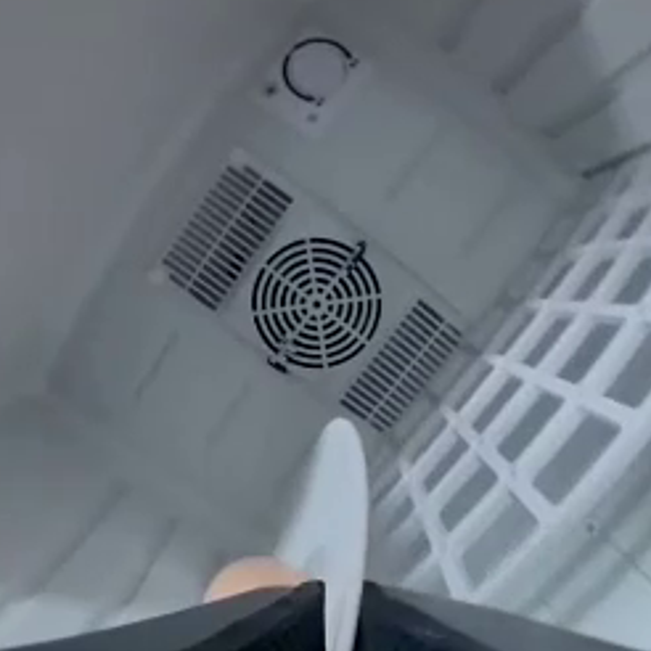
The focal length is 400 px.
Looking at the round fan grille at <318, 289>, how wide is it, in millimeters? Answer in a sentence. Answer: The round fan grille at <318, 289> is roughly 80mm across.
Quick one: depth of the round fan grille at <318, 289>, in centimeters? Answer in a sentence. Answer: The round fan grille at <318, 289> has a depth from the camera of 24.2cm.
